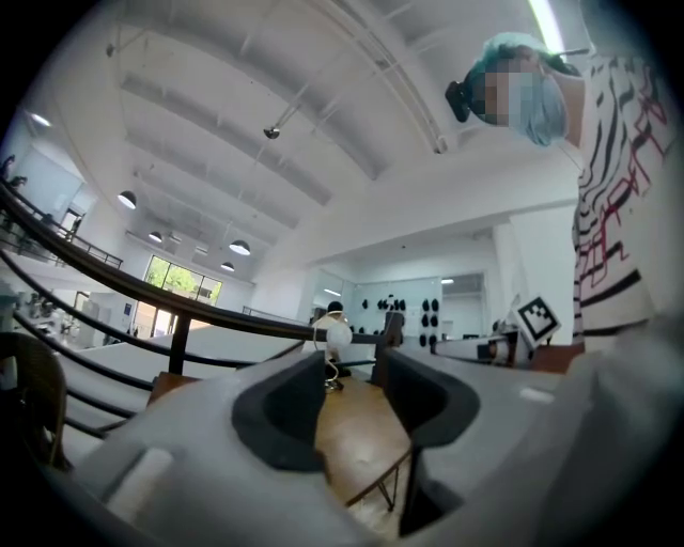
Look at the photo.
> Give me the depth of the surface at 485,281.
Somewhere near 316.0 cm.
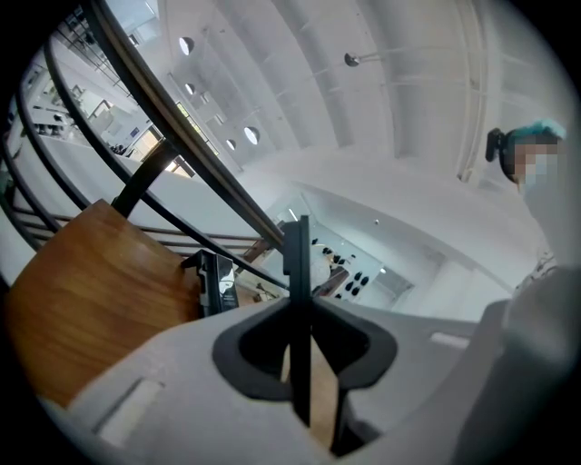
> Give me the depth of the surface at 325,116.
Somewhere near 294.6 cm.
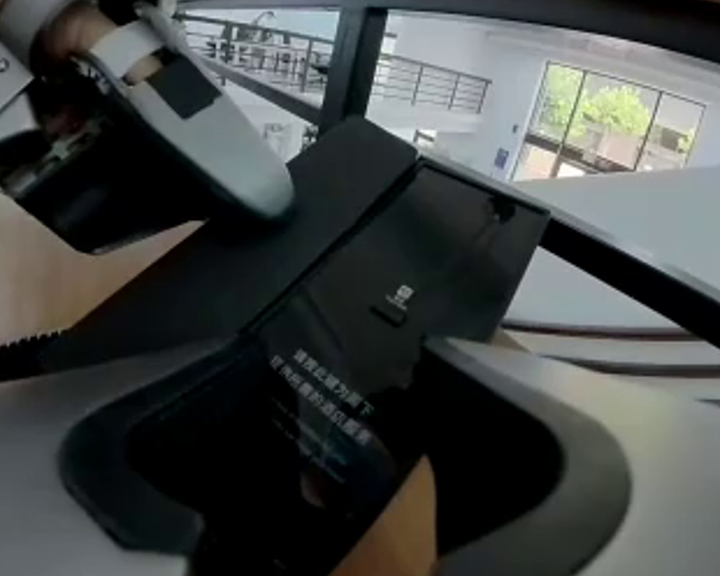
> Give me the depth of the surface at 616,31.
Somewhere near 19.4 cm.
